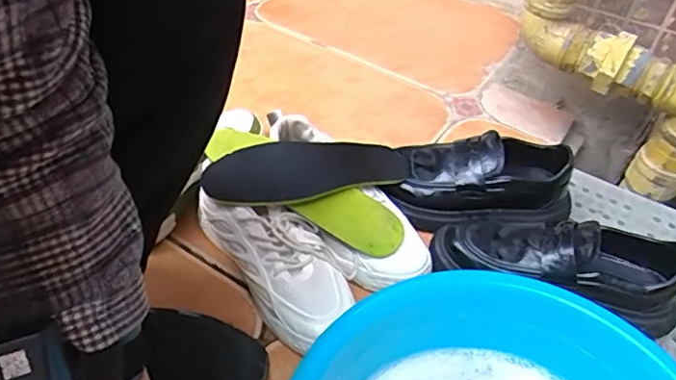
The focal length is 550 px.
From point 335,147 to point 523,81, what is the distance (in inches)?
20.21

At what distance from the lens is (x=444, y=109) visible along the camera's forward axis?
3.279ft

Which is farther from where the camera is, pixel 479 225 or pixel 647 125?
pixel 647 125

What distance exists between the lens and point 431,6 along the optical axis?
55.13 inches

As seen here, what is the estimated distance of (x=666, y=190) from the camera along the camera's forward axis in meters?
0.84

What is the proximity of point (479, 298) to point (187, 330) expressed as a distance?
291 mm

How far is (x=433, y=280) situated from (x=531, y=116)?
605mm

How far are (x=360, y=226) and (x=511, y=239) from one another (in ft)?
0.60

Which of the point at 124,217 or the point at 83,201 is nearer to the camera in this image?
the point at 83,201

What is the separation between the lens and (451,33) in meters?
1.30

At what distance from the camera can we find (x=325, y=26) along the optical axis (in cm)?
140.1

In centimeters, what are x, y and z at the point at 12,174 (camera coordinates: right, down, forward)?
(-15.0, -0.7, 25.8)

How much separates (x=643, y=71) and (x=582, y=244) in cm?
33.3

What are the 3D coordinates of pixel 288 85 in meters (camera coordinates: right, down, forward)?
(-0.091, -0.194, 1.027)

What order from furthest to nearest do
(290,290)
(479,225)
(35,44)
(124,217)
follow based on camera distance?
(479,225)
(290,290)
(124,217)
(35,44)

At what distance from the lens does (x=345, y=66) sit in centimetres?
107.3

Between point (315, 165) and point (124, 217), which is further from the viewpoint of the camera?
point (315, 165)

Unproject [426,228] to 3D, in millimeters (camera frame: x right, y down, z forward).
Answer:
(118, 51, 738)

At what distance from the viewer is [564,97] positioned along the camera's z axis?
3.375 ft

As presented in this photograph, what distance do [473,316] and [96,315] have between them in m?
0.37

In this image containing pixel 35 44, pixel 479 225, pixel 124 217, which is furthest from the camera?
pixel 479 225

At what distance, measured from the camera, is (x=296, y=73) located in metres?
1.05

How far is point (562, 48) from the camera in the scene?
2.816ft
